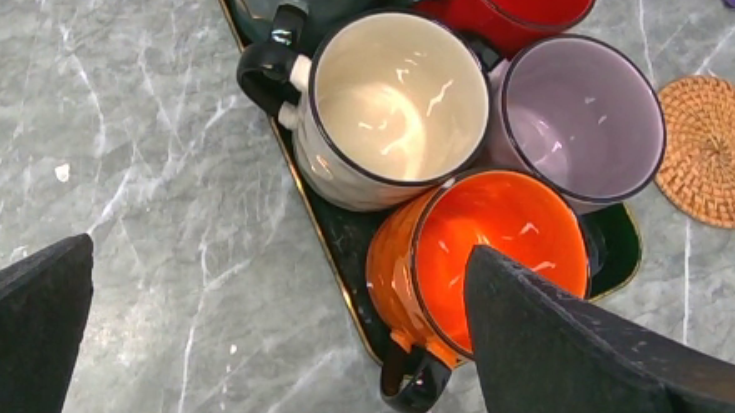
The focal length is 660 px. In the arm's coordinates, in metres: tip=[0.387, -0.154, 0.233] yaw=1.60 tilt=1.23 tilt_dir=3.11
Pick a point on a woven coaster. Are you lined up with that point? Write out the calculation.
Woven coaster: pixel (725, 170)
Going straight down, the gripper lands at: (219, 343)
Gap right in the picture ≈ 0.326 m
Gap up in the picture ≈ 0.120 m
Picture right, in the arm's axes = (cos(yaw), sin(yaw)) = (cos(1.60), sin(1.60)) = (-0.029, 1.000)
Picture up, in the arm's axes = (-sin(yaw), cos(yaw)) = (-1.000, -0.029)
Move = gap right × picture right + gap up × picture up = 0.326 × (-0.029, 1.000) + 0.120 × (-1.000, -0.029) = (-0.129, 0.323) m
Target = tip + move = (0.387, -0.154) + (-0.129, 0.323) = (0.258, 0.169) m
Length of the move = √((-0.129)² + 0.323²) = 0.348 m
Lined up (within 0.02 m)? 0.348 ≥ 0.02, so no
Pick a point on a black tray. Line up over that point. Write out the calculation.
Black tray: pixel (614, 242)
Going straight down, the gripper lands at: (219, 343)
Gap right in the picture ≈ 0.233 m
Gap up in the picture ≈ 0.065 m
Picture right, in the arm's axes = (cos(yaw), sin(yaw)) = (cos(1.60), sin(1.60)) = (-0.029, 1.000)
Picture up, in the arm's axes = (-sin(yaw), cos(yaw)) = (-1.000, -0.029)
Move = gap right × picture right + gap up × picture up = 0.233 × (-0.029, 1.000) + 0.065 × (-1.000, -0.029) = (-0.072, 0.231) m
Target = tip + move = (0.387, -0.154) + (-0.072, 0.231) = (0.315, 0.077) m
Length of the move = √((-0.072)² + 0.231²) = 0.242 m
Lined up already (within 0.02 m)? 0.242 ≥ 0.02, so no
